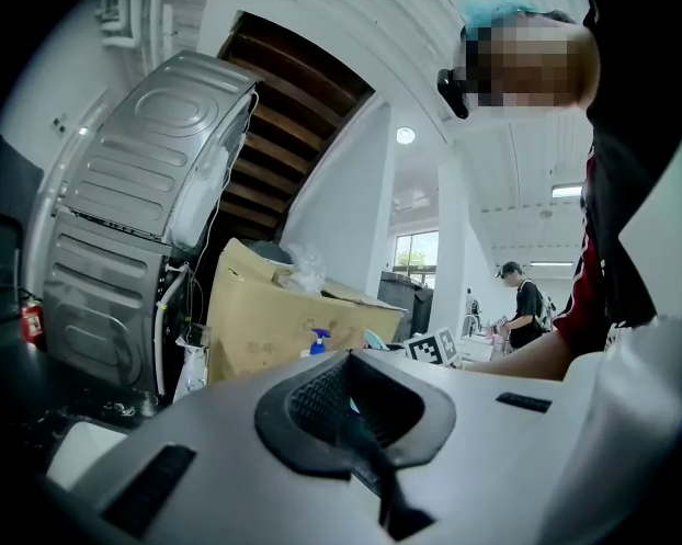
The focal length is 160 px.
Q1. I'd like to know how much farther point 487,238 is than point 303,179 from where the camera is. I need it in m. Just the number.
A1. 1.50

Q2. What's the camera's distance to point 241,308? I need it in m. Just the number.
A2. 0.29

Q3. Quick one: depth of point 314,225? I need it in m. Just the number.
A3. 1.49

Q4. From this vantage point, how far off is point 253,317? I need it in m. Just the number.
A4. 0.30

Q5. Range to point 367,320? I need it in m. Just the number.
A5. 0.46

